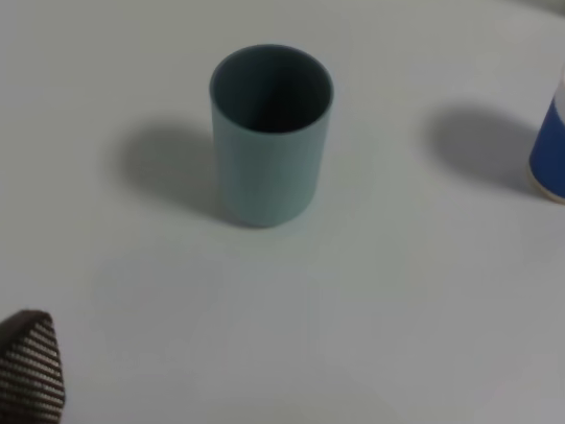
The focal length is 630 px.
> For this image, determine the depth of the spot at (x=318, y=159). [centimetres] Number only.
36.9
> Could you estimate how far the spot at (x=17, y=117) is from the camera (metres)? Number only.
0.442
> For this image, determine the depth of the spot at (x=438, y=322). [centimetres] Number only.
35.9
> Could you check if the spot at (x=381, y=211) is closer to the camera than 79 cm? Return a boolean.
true
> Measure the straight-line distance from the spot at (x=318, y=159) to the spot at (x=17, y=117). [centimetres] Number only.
22.1
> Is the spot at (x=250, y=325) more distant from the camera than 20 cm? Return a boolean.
true
